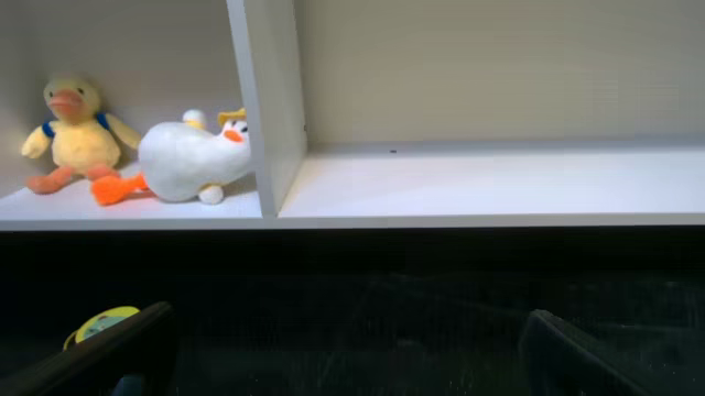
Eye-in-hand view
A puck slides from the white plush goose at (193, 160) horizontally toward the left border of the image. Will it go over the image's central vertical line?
no
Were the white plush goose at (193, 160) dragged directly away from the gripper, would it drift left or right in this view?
left
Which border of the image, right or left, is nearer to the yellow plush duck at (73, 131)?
left
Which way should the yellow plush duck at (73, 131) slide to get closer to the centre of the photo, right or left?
right
